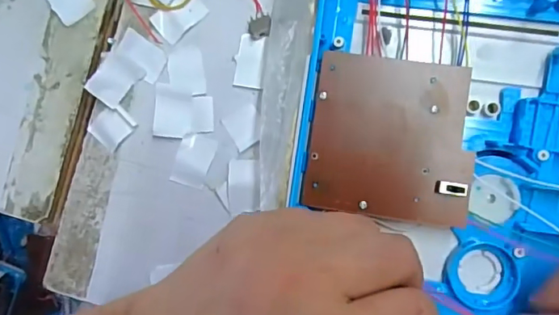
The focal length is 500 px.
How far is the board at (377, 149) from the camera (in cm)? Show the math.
Opposite edges: (310, 134), (474, 155)
Actual size ≈ 7.7 cm
Apparent size = √((474 − 310)² + (155 − 134)²) = 165 px
Depth = focal length × actual size / apparent size = 500 × 7.7 / 165 = 23.3 cm
